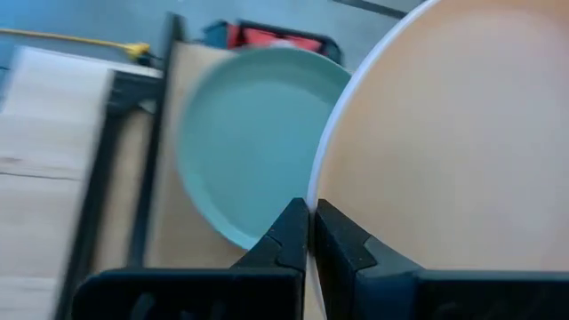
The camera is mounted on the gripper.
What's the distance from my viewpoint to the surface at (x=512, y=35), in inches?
The camera is 5.0 inches from the surface at (x=512, y=35).
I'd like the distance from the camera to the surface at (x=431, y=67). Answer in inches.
Somewhere near 4.7 inches.
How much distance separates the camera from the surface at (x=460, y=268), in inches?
Maybe 5.5 inches.
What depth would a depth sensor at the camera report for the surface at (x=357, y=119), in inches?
The surface at (x=357, y=119) sits about 4.6 inches away.
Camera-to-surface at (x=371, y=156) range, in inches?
It's roughly 4.8 inches from the lens.
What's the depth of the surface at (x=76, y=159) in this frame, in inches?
About 13.5 inches from the camera.
